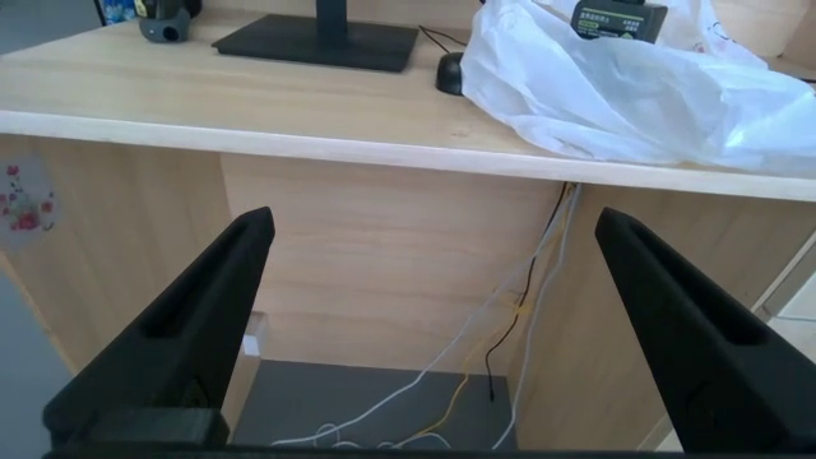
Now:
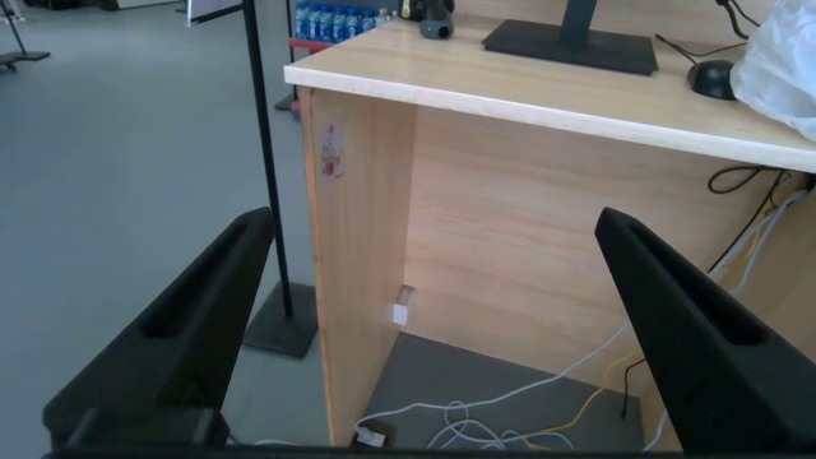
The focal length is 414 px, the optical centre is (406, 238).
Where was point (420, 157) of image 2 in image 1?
[227, 173]
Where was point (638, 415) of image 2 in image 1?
[506, 394]
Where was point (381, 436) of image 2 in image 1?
out of view
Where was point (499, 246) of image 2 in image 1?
[338, 256]
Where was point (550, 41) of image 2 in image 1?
[304, 39]
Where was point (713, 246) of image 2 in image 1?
[535, 226]
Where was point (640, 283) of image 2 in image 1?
on the gripper
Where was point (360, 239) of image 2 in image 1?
[144, 284]
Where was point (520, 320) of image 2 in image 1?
[380, 326]
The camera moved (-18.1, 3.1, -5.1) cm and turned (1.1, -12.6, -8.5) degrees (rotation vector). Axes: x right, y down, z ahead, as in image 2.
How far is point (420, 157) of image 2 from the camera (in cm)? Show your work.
Match in image 1: (227, 173)
Lens distortion: small
Without the rotation = (227, 173) rotated by (-1.1, 12.6, 8.5) degrees = (337, 167)
Shift in x = 337 - 420 = -83 px
Pixels from centre = 337 - 406 = -69 px
Depth = (focal length × move right - pixels from centre × move ahead) / shift = (414 × (-18.1) - (-69) × (-5.1)) / (-83) = (-7493.4 - 351.9) / (-83) = -7845.3 / (-83) = 94.5 cm
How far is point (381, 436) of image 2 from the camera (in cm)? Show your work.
Match in image 1: out of view, so can't triangulate
Depth by eye ≈ 105.9 cm
